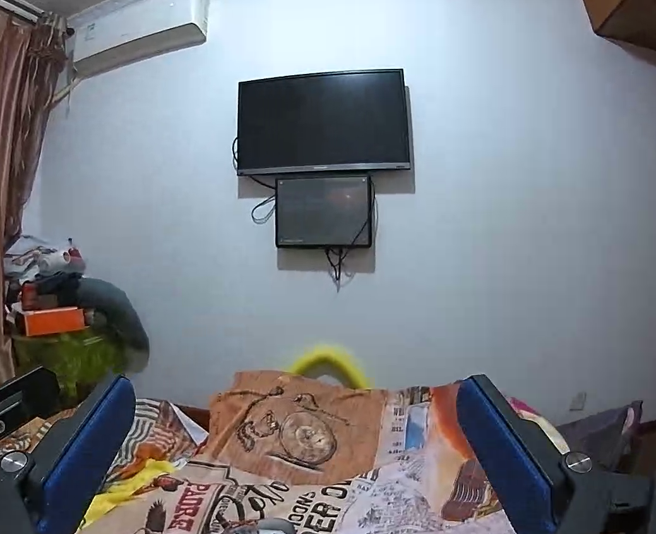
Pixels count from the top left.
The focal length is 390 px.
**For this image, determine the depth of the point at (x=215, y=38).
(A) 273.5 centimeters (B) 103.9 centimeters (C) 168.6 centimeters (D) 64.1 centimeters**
C

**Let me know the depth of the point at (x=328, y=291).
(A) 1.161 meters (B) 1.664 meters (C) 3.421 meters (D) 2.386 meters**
B

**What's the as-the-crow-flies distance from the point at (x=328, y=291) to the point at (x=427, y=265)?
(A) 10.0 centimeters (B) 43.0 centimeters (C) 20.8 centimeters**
B

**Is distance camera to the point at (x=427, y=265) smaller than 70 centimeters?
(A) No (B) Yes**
A

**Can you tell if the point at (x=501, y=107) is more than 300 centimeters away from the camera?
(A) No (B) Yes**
A

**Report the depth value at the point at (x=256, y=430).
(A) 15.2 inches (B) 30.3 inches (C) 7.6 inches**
B

